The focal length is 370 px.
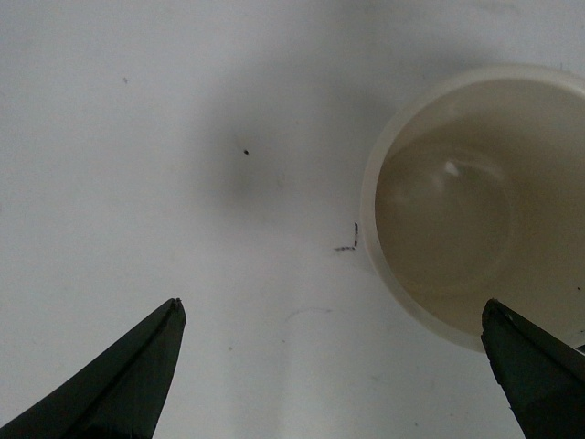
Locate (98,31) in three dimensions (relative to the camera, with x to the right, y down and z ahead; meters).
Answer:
(-0.115, -0.115, 0.215)

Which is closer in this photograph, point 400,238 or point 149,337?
point 149,337

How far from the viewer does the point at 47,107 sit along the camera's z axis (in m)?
0.21

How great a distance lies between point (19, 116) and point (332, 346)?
227 mm

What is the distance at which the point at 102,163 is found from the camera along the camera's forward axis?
210 mm

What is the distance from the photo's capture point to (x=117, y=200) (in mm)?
208

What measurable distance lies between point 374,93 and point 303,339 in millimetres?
138

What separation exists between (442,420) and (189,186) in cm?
18.4

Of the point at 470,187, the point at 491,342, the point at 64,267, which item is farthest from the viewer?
the point at 64,267

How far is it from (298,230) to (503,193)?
0.11 m

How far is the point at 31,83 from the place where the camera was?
21.7 cm

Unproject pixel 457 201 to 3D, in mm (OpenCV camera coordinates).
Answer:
(86, -12, 189)

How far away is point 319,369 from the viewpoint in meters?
0.20

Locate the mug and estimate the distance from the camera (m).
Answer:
(474, 206), 0.188 m

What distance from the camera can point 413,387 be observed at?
190 millimetres

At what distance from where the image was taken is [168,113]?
20.8 cm

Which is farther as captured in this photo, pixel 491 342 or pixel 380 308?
pixel 380 308

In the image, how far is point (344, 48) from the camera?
0.657 ft
